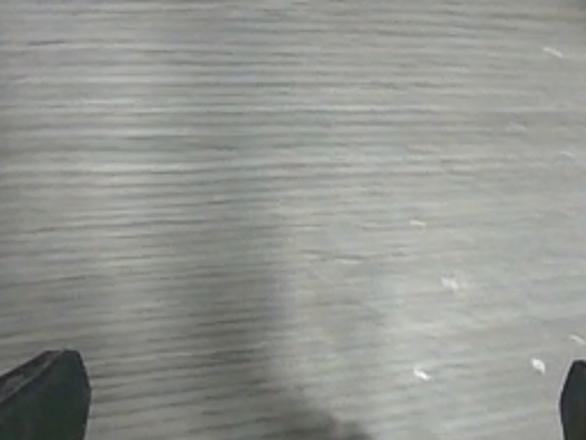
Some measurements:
* **the spot at (x=74, y=285) distance from the spot at (x=319, y=1) (m):** 0.081
* **distance from camera to the spot at (x=74, y=285) (m):** 0.183
* **depth of the spot at (x=264, y=399) (m):** 0.198
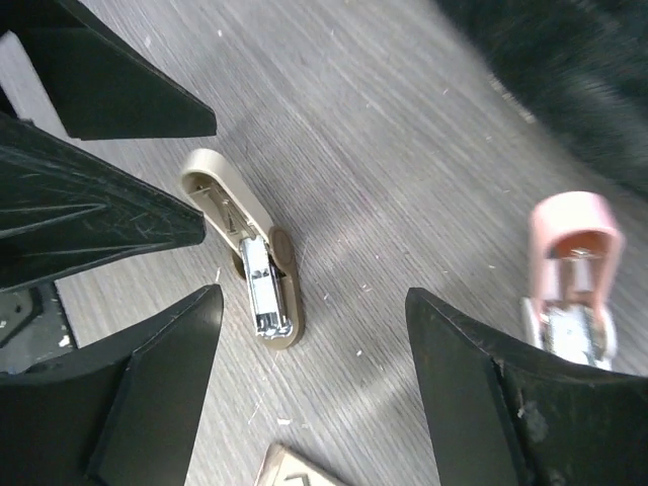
* **the spot at (x=128, y=205) distance from the spot at (x=612, y=85) (m):** 0.173
* **distance from camera to the spot at (x=589, y=436) (m):** 0.055
* **depth of the spot at (x=130, y=117) (m):** 0.199
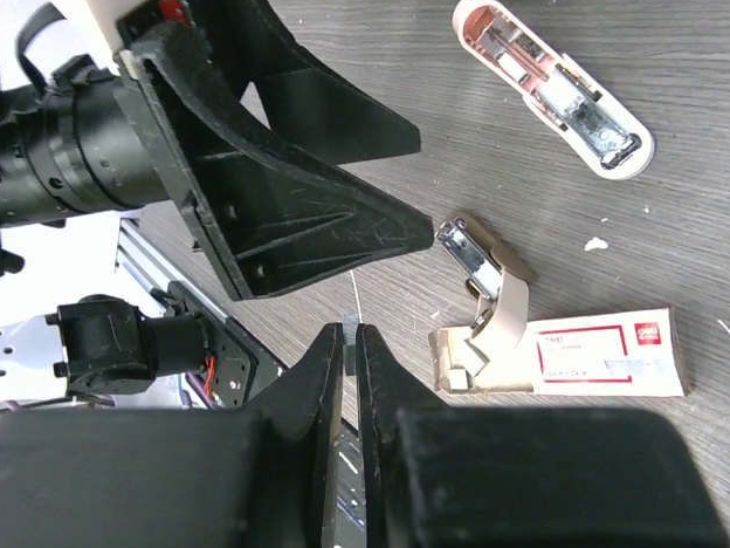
* **the spot at (x=297, y=98) distance from the spot at (x=298, y=539) (m):** 0.205
* **distance from camera to the spot at (x=298, y=539) (m):** 0.064
* **depth of the spot at (x=204, y=187) (m):** 0.154
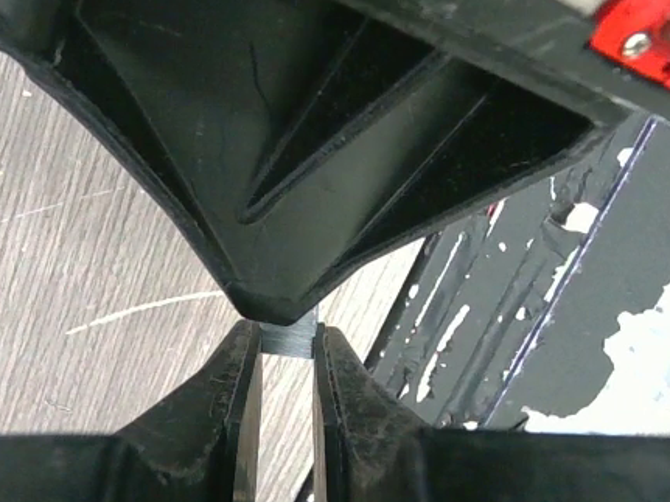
* **the spot at (x=50, y=272) distance from the spot at (x=67, y=313) (m):** 0.019
* **distance from camera to the spot at (x=67, y=313) (m):** 0.256
* **depth of the spot at (x=143, y=379) (m):** 0.268
